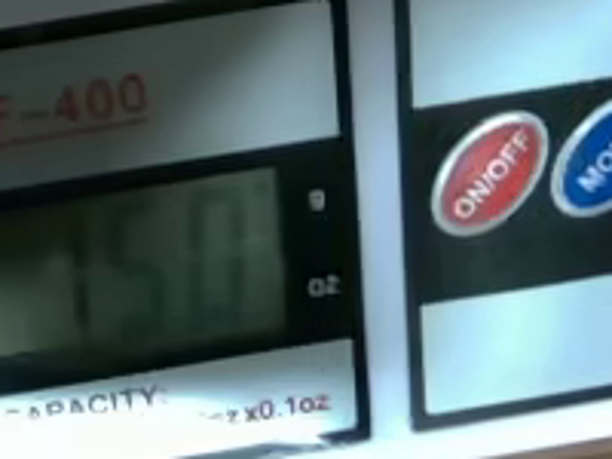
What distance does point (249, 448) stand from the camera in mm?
124

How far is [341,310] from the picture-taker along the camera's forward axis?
0.12m

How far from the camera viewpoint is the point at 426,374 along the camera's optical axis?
12.8 centimetres

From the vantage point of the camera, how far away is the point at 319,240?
12.0 cm

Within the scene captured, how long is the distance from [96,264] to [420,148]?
0.129ft

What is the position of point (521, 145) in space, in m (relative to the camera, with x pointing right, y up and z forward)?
(0.024, 0.009, 0.124)

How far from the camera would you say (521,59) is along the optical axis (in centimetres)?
12.2

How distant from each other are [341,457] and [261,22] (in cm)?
5.4

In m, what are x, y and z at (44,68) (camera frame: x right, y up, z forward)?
(-0.028, 0.018, 0.107)

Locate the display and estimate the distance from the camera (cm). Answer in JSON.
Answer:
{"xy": [62, 267], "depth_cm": 11.2}

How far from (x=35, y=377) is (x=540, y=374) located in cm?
6.3

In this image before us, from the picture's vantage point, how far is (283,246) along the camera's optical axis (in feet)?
0.39

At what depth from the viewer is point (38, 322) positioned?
11.3 centimetres

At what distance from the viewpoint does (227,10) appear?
0.11 meters

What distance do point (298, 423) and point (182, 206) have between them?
0.104 ft
